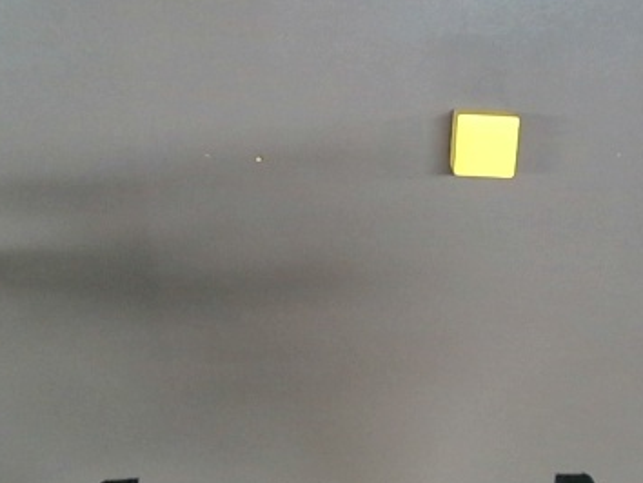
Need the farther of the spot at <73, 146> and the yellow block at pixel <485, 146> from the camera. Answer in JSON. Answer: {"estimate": "spot at <73, 146>"}
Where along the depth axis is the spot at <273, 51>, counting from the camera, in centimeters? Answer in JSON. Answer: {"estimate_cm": 59.9}
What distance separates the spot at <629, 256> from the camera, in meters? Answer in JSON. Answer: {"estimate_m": 0.609}
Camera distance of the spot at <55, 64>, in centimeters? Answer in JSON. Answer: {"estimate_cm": 62.5}
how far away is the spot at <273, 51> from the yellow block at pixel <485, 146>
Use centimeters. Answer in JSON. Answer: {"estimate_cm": 19.7}
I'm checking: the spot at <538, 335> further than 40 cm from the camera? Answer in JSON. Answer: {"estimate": true}
